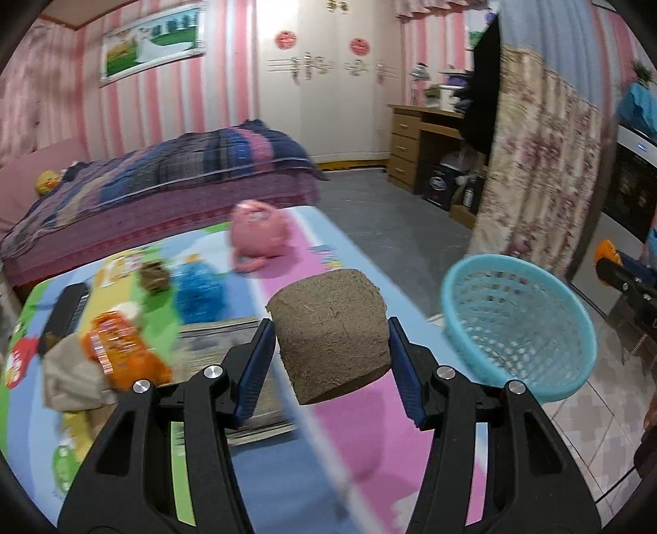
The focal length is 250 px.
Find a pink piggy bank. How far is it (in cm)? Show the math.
Pixel: (259, 234)
Endpoints: (255, 200), (264, 264)
Span in the image = sqrt((264 - 255)^2 + (264 - 200)^2) = 65 px
Actual span ≈ 9.0 cm
Depth = focal length * actual span / span in the image = 250 * 9.0 / 65 = 34.6 cm
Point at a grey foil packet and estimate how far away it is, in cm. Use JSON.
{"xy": [222, 329], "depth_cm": 22.8}
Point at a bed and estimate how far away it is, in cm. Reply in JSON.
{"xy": [164, 177], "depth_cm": 87.2}
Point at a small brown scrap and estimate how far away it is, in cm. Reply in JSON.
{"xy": [154, 279], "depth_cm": 27.9}
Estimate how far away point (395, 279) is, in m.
1.120
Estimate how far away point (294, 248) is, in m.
0.381
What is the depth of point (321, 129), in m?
2.290
